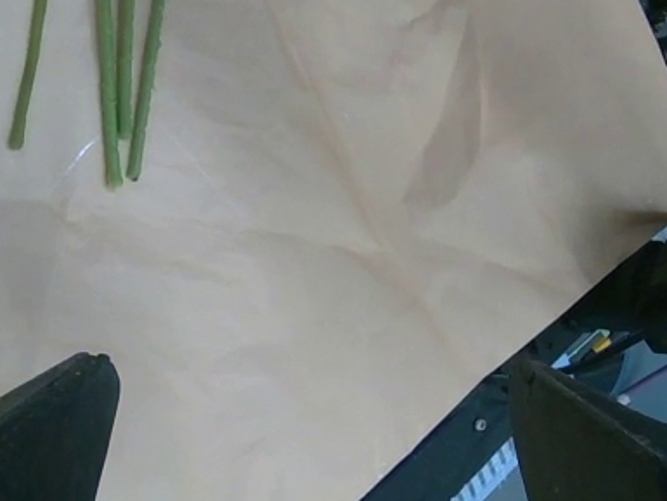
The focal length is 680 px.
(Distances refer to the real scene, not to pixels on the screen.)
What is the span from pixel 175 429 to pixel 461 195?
0.747 feet

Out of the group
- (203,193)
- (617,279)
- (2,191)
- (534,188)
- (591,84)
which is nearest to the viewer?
(2,191)

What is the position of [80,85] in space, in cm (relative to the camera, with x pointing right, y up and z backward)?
(-11.0, 7.1, -29.8)

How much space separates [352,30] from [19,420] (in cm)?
32.4

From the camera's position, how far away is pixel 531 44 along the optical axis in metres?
0.473

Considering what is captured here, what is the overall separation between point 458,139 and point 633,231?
0.593 feet

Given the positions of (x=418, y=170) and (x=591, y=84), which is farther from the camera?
(x=591, y=84)

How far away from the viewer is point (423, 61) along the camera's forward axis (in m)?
0.415

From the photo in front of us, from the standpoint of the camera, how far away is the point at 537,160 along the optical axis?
0.477m

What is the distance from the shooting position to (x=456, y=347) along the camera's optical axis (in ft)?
1.405

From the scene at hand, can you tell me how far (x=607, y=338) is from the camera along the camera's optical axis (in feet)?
1.689

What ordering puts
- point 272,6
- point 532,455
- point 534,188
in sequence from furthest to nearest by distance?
point 534,188 → point 272,6 → point 532,455

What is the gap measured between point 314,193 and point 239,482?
157 mm

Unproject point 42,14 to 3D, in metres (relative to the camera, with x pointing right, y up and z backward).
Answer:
(-0.123, 0.099, -0.288)

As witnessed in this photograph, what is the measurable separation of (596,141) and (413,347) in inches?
9.13

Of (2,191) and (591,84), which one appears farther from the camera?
(591,84)

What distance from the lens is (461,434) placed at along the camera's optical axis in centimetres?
43.1

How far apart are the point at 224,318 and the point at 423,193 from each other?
5.91 inches

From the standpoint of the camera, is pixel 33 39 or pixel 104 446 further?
pixel 33 39

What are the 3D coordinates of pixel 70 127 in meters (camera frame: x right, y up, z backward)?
(-0.114, 0.053, -0.295)

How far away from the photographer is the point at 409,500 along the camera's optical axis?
40.6 cm

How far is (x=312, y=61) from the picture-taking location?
0.368 metres

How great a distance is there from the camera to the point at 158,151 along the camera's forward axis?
1.044 feet
